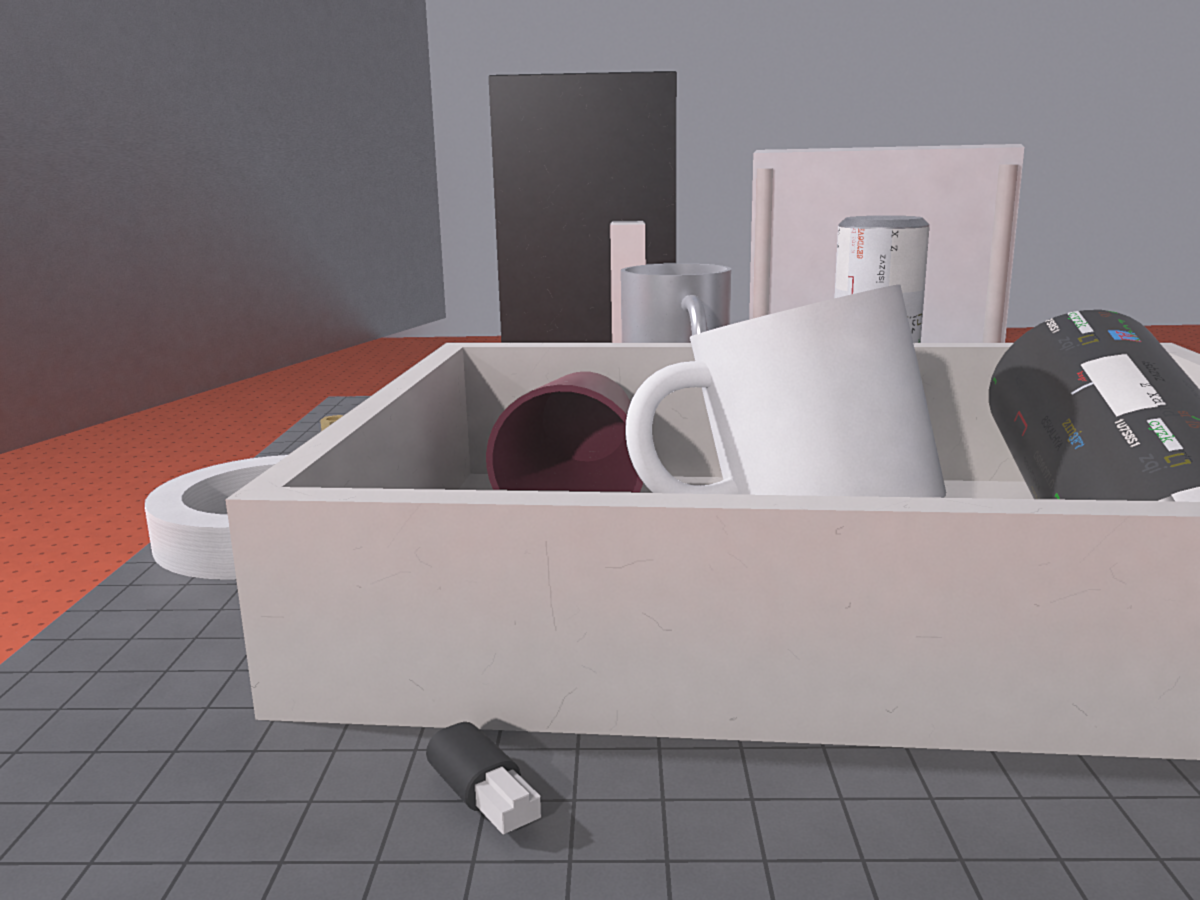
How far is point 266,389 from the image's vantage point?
3833mm

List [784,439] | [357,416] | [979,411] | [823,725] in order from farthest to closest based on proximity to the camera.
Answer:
[979,411], [357,416], [784,439], [823,725]

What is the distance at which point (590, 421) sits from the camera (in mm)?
512

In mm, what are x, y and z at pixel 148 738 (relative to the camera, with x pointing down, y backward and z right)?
(90, -304, -141)

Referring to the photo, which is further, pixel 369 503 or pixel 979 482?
pixel 979 482

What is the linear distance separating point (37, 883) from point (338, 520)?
0.117 metres

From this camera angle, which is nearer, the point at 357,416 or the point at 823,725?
the point at 823,725

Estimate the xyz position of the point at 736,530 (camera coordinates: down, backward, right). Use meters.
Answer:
(0.023, -0.278, 0.039)

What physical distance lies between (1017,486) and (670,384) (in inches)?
9.49

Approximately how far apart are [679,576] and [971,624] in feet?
0.276

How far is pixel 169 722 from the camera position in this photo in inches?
12.30

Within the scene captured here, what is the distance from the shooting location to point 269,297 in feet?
13.525

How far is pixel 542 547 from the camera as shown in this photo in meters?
0.285

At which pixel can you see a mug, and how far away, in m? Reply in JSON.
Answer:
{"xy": [804, 404], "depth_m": 0.347}

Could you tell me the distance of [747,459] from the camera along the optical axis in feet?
1.195

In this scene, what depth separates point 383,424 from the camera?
398 millimetres

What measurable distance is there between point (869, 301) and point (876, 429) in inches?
1.80

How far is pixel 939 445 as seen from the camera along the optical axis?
51.5 centimetres
